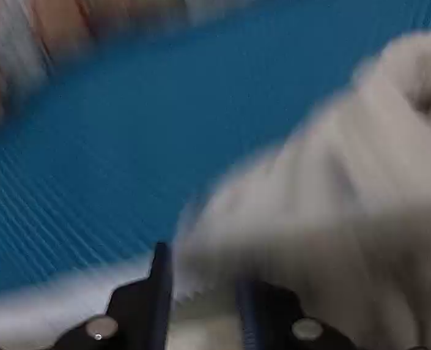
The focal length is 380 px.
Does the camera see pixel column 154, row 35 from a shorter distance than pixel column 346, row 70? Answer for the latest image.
No.

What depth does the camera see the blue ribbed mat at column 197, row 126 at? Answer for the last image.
13.6 in.

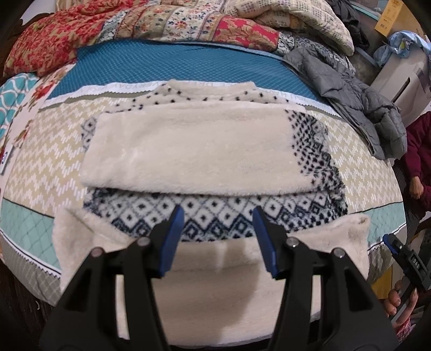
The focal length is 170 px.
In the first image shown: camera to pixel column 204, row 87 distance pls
14.2 in.

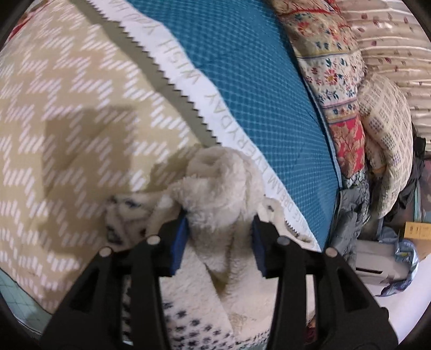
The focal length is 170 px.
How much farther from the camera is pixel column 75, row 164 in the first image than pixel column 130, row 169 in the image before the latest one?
8.2 in.

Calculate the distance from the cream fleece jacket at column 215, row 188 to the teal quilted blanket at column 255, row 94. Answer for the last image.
7.4 in.

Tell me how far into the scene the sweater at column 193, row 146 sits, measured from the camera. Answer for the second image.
8.4 in.

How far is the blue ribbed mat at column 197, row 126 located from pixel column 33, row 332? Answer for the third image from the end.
10.4 in.

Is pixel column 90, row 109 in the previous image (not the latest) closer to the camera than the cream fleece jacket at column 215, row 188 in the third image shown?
No.

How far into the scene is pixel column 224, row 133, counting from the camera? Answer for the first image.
13.0 in.

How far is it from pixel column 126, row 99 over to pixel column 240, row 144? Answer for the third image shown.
5.8 in.

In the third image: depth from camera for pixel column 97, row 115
4.3 in.

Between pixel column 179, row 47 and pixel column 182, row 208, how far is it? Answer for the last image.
6.9 in.

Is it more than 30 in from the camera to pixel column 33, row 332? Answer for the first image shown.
No.

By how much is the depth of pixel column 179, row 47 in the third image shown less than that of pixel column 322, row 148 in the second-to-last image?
4.1 in.

